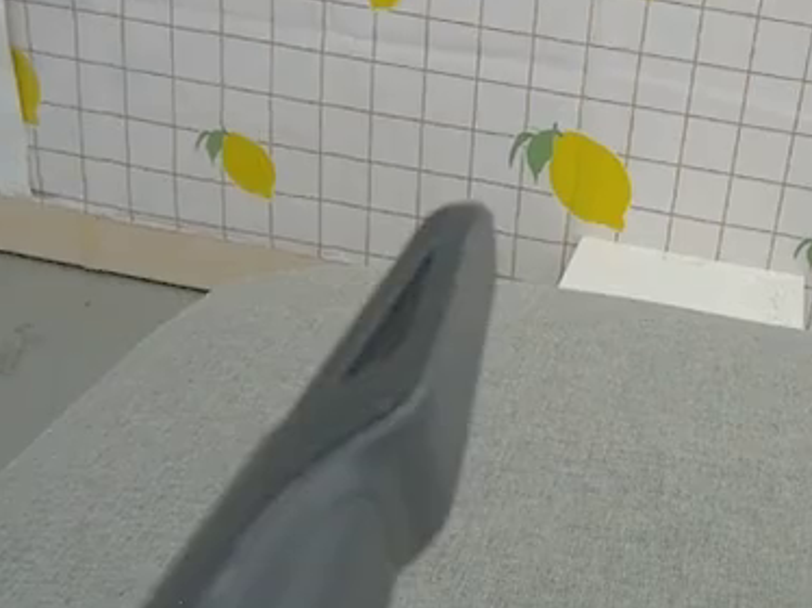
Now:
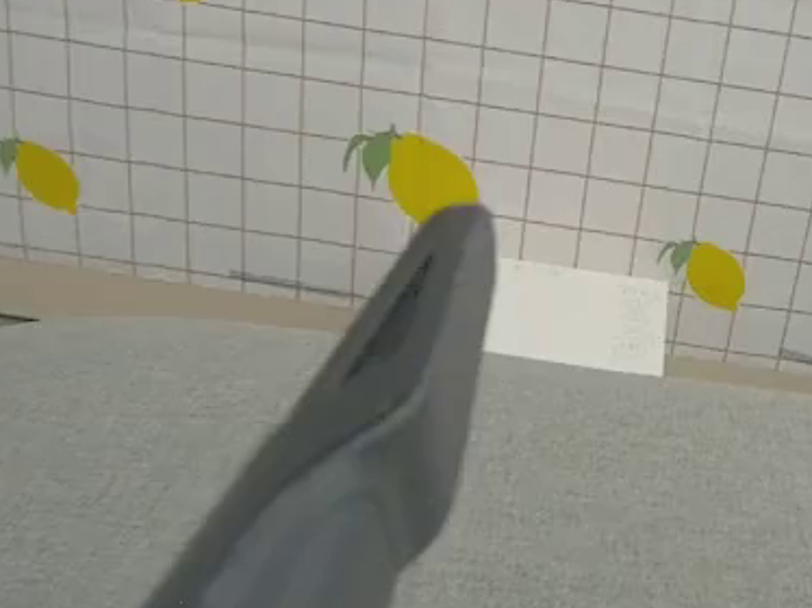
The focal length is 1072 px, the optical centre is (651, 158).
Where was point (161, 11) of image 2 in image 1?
[355, 18]
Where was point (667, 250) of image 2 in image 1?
[804, 246]
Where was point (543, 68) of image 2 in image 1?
[695, 73]
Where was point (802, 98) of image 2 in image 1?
out of view
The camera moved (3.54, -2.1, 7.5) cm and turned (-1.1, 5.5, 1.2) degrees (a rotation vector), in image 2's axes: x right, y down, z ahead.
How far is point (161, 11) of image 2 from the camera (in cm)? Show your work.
In image 1: (355, 18)
Lens distortion: small
Corrected for the turn = (355, 18) rotated by (1.1, -5.5, -1.2) degrees = (237, 0)
Parallax in x = 237 - 161 = 76 px
Pixels from centre = 237 - 651 = -414 px
Depth = (focal length · move right - pixels from centre · move ahead) / parallax = (1072 · 3.54 - (-414) · 7.5) / 76 = (3794.88 - (-3105)) / 76 = 6899.88 / 76 = 90.8 cm
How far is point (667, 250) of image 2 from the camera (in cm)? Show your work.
In image 1: (804, 246)
Lens distortion: small
Corrected for the turn = (804, 246) rotated by (1.1, -5.5, -1.2) degrees = (702, 222)
Parallax in x = 702 - 667 = 35 px
Pixels from centre = 702 - 651 = 51 px
Depth = (focal length · move right - pixels from centre · move ahead) / parallax = (1072 · 3.54 - 51 · 7.5) / 35 = (3794.88 - 382.5) / 35 = 3412.38 / 35 = 97.5 cm
